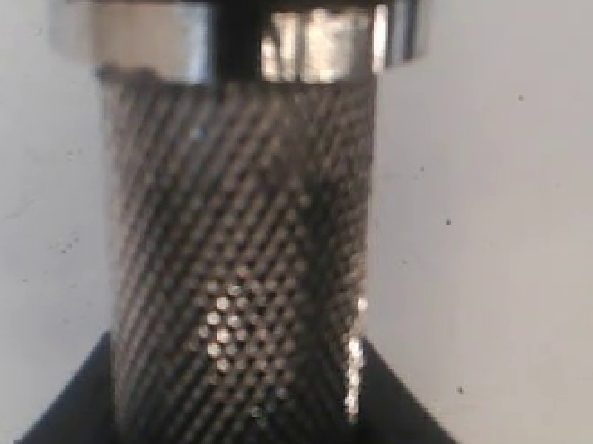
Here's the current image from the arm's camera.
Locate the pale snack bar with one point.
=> I don't see the pale snack bar anywhere in the frame.
